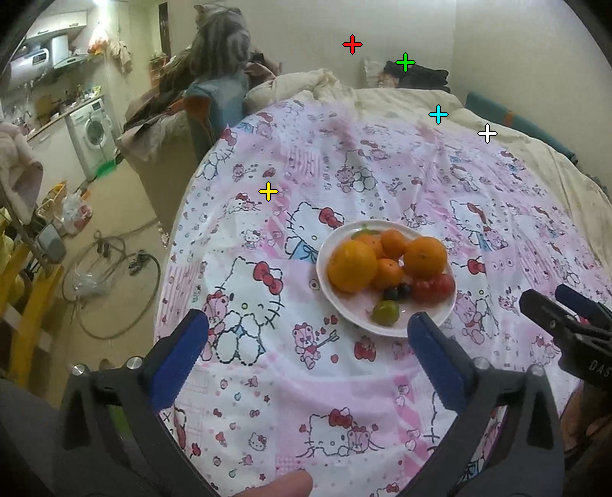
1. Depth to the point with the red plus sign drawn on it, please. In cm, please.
114.5 cm
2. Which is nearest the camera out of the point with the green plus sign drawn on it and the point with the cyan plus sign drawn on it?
the point with the cyan plus sign drawn on it
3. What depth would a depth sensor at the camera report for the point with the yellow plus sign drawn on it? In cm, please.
40.4 cm
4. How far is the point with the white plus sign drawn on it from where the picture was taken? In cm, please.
79.1 cm
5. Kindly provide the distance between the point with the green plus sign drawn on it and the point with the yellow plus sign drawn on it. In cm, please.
163.4 cm
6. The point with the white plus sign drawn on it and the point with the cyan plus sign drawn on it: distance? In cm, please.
32.2 cm
